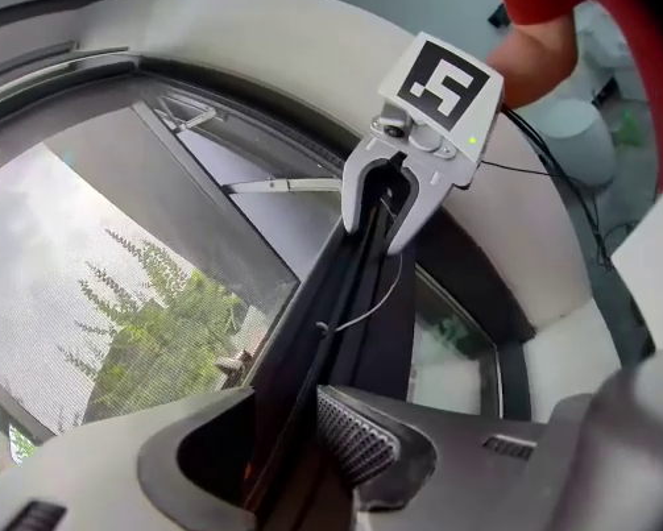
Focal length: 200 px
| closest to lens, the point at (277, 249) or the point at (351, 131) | the point at (351, 131) |
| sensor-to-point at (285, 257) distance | 0.590 meters |
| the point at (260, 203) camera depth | 0.497 meters |
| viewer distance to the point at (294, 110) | 0.348 meters |
